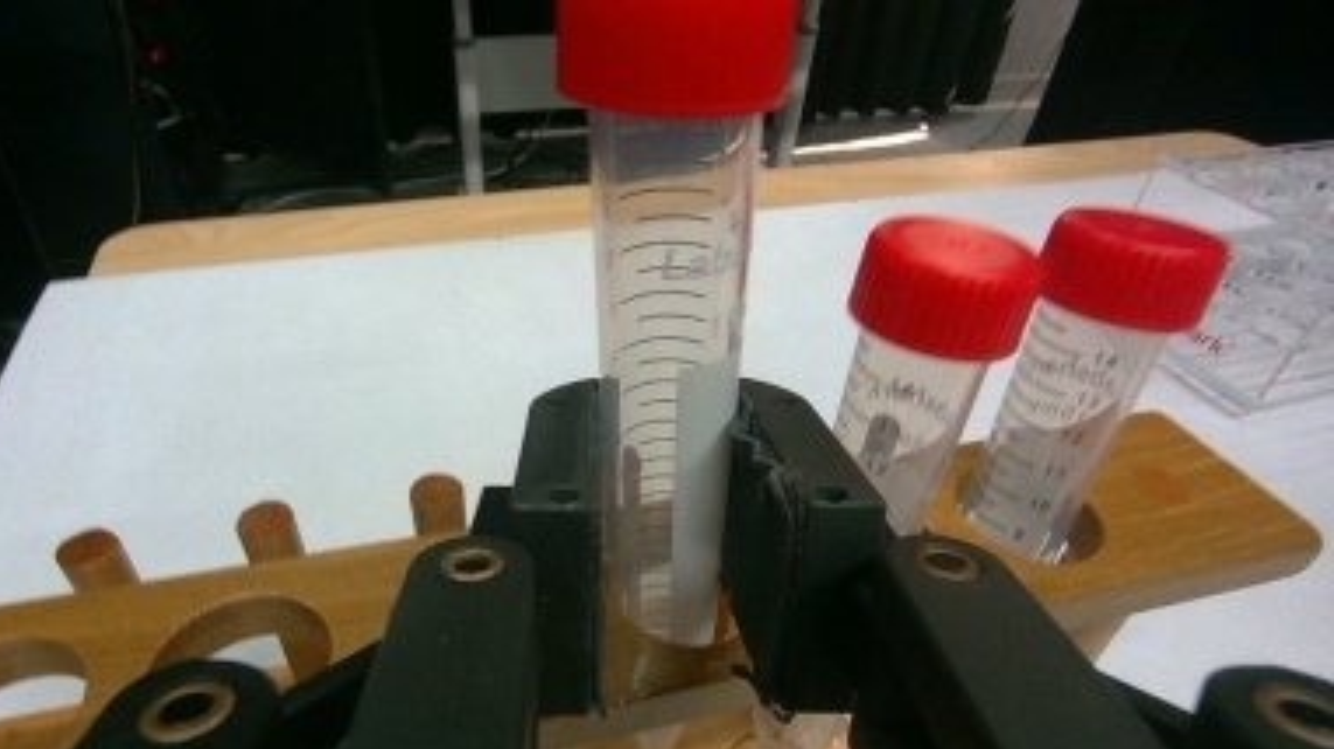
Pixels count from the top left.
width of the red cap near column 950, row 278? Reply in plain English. 2.0 centimetres, roughly.
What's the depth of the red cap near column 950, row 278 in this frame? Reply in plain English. Depth: 8.6 centimetres.
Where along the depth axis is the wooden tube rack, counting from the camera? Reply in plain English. Roughly 12.0 centimetres from the viewpoint.
